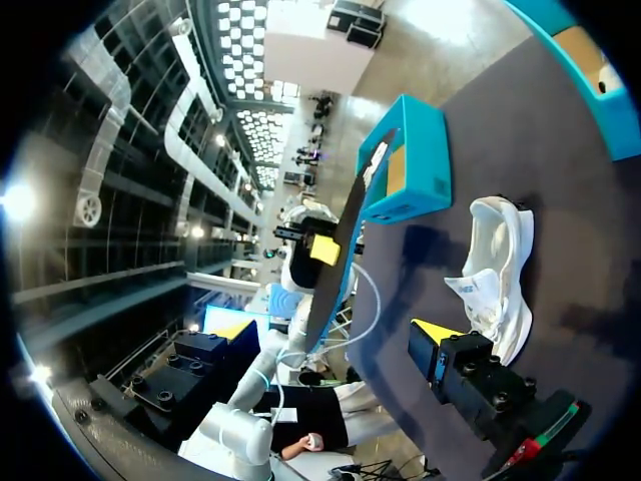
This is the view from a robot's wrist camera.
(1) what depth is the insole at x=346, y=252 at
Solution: 20.0 cm
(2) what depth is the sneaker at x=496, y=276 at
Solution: 19.8 cm
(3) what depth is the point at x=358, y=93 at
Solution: 439.8 cm
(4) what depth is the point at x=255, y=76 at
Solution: 480.8 cm
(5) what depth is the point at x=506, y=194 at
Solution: 29.0 cm
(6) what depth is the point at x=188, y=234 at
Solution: 592.7 cm
